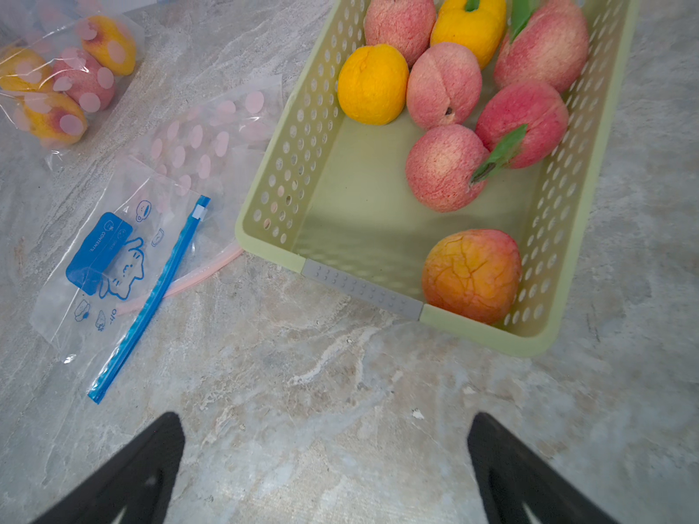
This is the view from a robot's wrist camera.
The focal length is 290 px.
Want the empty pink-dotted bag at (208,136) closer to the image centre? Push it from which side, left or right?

left

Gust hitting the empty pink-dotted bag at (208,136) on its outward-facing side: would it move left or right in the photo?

right

